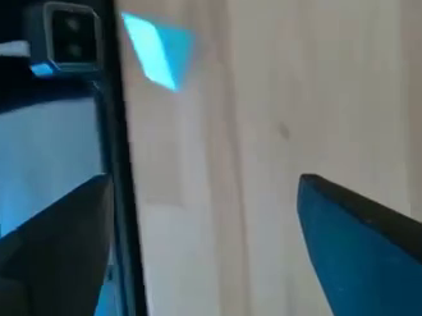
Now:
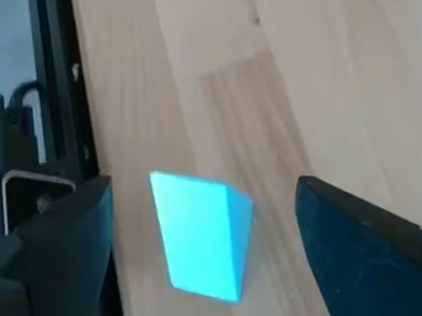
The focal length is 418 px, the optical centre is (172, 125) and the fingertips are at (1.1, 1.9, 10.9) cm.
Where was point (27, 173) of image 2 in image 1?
[66, 4]
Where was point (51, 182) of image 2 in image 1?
[81, 12]
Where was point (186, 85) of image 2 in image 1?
out of view
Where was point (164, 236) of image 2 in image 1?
[138, 54]
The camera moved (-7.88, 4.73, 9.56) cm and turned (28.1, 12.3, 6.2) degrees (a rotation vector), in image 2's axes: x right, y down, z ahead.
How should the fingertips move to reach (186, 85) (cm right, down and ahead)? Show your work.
Match in image 1: out of view, so can't triangulate
Depth ≈ 20.1 cm
Right of the camera = (x − centre x) × depth / focal length = (186 − 172) × 20.1 / 418 = 0.7 cm
Down from the camera = (y − centre y) × depth / focal length = (85 − 125) × 20.1 / 418 = -1.9 cm
Offset = (right, down, depth) − fingertips = (0.7, -1.9, 20.1) − (1.1, 1.9, 10.9) = (-0.4, -3.8, 9.2) cm
Would closing now pinch that exact spot? no
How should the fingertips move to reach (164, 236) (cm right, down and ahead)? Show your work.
Match in image 1: (138, 54)
Lens distortion: small
Corrected for the turn = (138, 54) rotated by (-28.1, -12.3, -6.2) degrees = (43, 276)
Disparity in x = 43 − 164 = -121 px
Pixels from centre = 43 − 172 = -129 px
Depth = (focal length × move right − pixels from centre × move ahead) / disparity = (418 × (-7.88) − (-129) × 9.56) / (-121) = (-3293.84 − (-1233.24)) / (-121) = -2060.6 / (-121) = 17.0 cm
Right of the camera = (x − centre x) × depth / focal length = (164 − 172) × 17.0 / 418 = -0.3 cm
Down from the camera = (y − centre y) × depth / focal length = (236 − 125) × 17.0 / 418 = 4.5 cm
Offset = (right, down, depth) − fingertips = (-0.3, 4.5, 17.0) − (1.1, 1.9, 10.9) = (-1.4, 2.6, 6.1) cm
Would closing now pinch that exact spot? no
